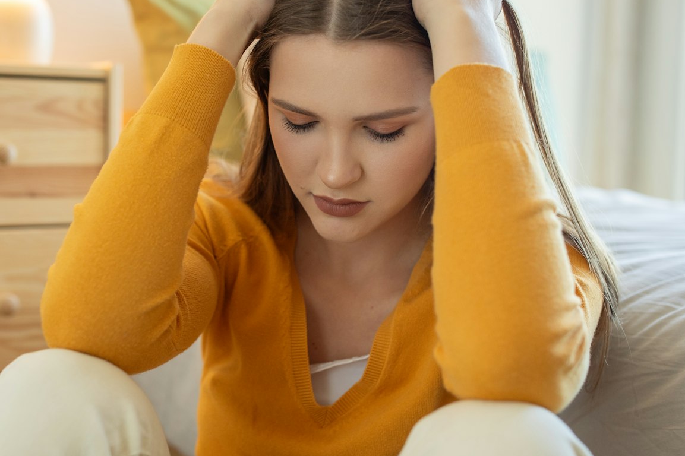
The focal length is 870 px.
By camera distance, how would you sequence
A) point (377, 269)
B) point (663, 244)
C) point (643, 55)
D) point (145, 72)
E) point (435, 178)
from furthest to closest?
point (643, 55) → point (145, 72) → point (663, 244) → point (377, 269) → point (435, 178)

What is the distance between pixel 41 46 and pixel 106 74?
0.23m

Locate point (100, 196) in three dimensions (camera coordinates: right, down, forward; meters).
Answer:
(-0.20, -0.03, 0.71)

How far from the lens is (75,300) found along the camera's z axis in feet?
2.22

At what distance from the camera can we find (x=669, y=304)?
2.76 ft

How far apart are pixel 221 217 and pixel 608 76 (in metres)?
2.41

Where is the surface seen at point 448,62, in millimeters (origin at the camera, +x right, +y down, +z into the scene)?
(84, -131, 704)

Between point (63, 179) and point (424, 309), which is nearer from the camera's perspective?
point (424, 309)

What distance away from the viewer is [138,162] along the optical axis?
717 millimetres

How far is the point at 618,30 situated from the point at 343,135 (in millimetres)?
2489

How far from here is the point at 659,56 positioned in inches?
118

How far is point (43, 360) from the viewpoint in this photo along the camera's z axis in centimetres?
61

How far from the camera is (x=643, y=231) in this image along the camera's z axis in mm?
1278

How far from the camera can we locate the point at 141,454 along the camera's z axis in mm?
590

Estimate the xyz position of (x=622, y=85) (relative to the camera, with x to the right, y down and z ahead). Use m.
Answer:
(0.93, -0.48, 3.01)

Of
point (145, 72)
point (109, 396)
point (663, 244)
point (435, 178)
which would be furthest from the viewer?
point (145, 72)

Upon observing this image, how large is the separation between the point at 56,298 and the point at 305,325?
247mm

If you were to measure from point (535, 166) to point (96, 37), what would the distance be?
1.50 meters

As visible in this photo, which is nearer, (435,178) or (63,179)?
(435,178)

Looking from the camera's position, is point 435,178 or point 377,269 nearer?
point 435,178

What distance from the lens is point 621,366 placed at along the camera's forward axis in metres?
0.81

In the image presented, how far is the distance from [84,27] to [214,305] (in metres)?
1.30

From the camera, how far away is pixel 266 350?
83 cm
